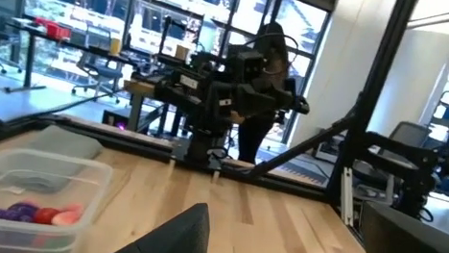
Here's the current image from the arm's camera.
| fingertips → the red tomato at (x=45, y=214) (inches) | 13.2 |
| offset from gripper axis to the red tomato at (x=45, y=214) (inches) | left: 9.5, then down: 4.6 |
